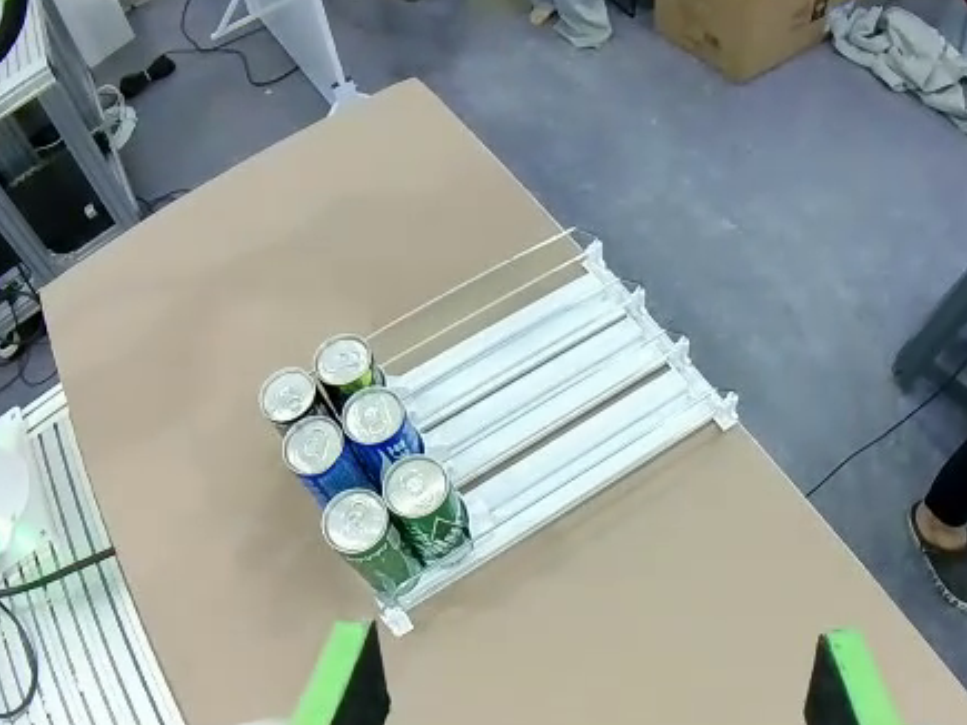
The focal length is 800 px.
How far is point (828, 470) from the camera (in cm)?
171.2
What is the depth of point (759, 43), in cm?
214.9
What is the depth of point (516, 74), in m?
2.304
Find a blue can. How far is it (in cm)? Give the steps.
Pixel: (379, 430)
Edges: (352, 448), (407, 419)
Span in pixels = sqrt((407 - 352)^2 + (448 - 419)^2) = 62 px
Real span ≈ 4.9 cm
Distance = focal length * real span / span in pixels = 800 * 4.9 / 62 = 63.2 cm
